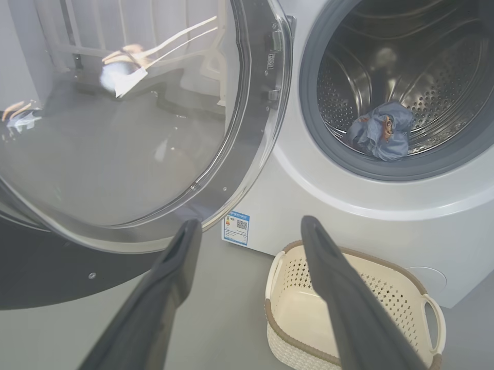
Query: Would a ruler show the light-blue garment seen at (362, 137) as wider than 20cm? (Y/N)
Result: N
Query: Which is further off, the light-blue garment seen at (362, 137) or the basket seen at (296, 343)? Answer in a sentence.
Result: Of the two, the light-blue garment seen at (362, 137) and the basket seen at (296, 343), the farther is the light-blue garment.
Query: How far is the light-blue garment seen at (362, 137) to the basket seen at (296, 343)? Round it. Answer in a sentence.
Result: The basket seen at (296, 343) lies at a distance from the light-blue garment seen at (362, 137) of about 0.38m.
